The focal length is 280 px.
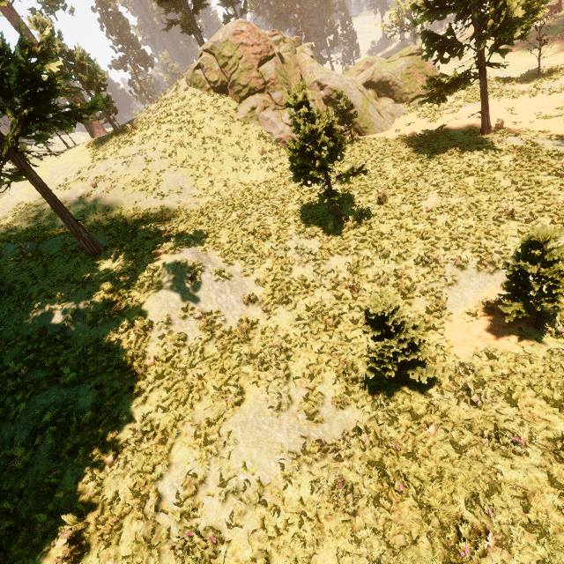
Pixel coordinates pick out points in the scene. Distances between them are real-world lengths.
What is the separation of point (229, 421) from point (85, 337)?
7.35m

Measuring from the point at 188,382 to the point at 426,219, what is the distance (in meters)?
12.5

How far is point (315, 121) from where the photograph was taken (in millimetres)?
12320

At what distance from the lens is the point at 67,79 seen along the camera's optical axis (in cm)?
1352

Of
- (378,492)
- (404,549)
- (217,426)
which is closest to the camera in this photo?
(404,549)

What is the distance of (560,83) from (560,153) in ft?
45.3

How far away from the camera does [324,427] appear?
790 cm

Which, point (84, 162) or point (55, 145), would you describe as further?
point (55, 145)

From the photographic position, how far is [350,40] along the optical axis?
254 feet

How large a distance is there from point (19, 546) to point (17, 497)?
1.15 meters

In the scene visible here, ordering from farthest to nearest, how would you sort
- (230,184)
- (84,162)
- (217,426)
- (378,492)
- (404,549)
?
1. (84,162)
2. (230,184)
3. (217,426)
4. (378,492)
5. (404,549)

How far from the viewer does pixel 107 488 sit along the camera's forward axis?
7.00 m

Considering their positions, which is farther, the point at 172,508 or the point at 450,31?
the point at 450,31

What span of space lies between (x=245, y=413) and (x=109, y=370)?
5.27m

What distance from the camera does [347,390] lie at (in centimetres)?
884

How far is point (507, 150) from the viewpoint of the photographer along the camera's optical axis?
50.7 ft

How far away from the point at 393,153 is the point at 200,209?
1270cm

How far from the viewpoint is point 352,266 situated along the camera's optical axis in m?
12.5

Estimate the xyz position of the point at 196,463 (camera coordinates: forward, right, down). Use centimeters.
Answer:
(701, -211, 450)

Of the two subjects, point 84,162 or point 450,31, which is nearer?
point 450,31

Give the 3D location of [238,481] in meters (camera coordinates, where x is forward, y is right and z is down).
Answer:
(6.65, -1.03, 4.71)

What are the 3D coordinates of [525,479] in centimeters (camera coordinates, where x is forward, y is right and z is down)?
(572, 494, 401)

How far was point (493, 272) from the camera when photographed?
10.8 metres
